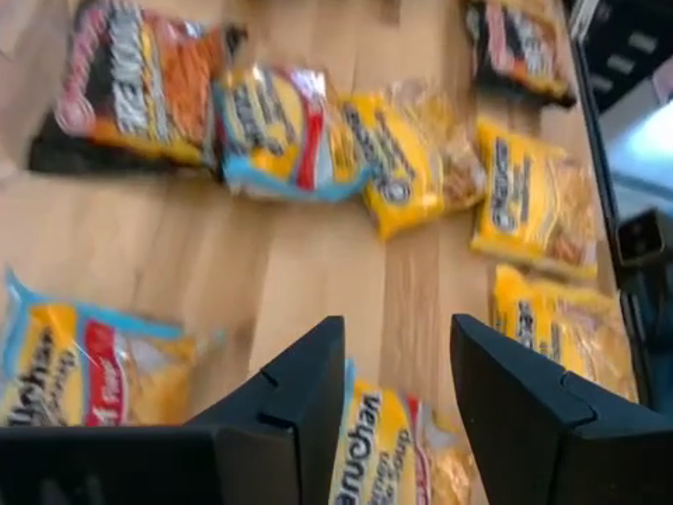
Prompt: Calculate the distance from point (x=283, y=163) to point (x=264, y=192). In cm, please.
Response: 2.4 centimetres

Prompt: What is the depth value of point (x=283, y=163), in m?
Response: 0.312 metres

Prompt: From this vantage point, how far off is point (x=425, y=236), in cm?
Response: 37.9 centimetres

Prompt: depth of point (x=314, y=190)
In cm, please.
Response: 32.1 centimetres

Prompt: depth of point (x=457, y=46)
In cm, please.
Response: 50.1 centimetres

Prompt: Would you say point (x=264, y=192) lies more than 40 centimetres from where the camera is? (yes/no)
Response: No

